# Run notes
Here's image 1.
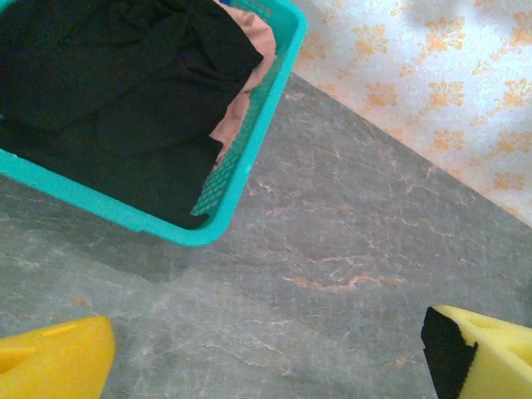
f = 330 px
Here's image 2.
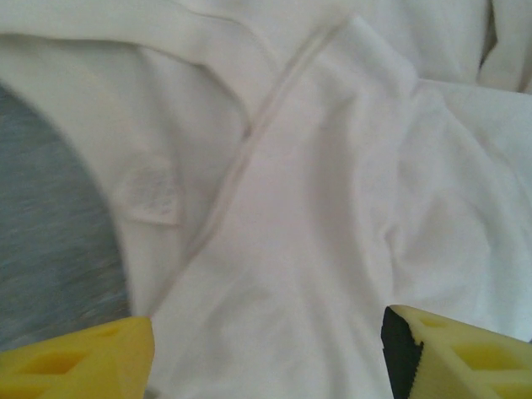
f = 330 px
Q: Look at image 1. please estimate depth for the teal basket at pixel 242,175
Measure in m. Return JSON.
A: {"estimate_m": 0.305}
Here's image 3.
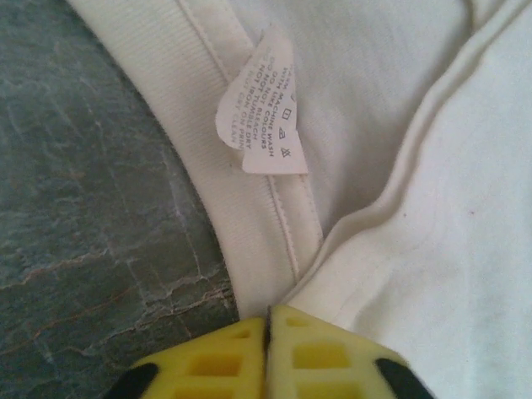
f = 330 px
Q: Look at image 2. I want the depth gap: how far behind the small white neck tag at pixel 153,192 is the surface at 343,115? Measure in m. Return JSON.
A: {"estimate_m": 0.043}
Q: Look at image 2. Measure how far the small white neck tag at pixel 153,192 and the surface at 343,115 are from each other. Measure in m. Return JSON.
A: {"estimate_m": 0.117}
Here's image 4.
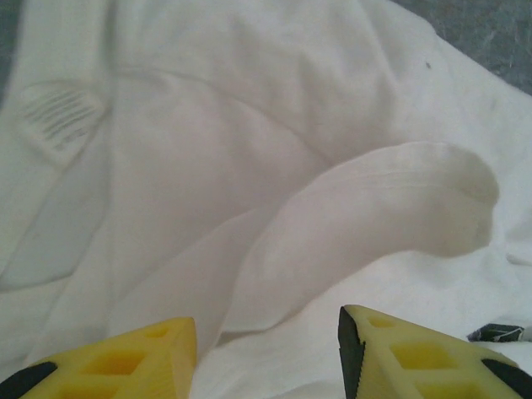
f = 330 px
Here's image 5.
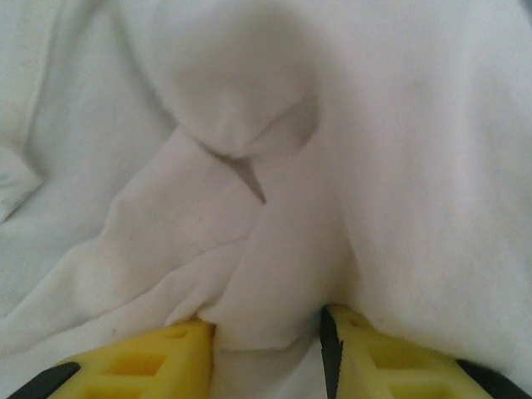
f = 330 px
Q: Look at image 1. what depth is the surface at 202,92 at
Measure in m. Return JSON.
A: {"estimate_m": 0.358}
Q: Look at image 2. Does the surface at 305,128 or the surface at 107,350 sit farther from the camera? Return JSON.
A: {"estimate": "surface at 305,128"}
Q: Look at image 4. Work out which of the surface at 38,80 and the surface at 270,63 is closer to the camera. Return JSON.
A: {"estimate": "surface at 38,80"}
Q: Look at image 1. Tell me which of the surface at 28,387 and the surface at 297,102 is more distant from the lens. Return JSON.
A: {"estimate": "surface at 297,102"}
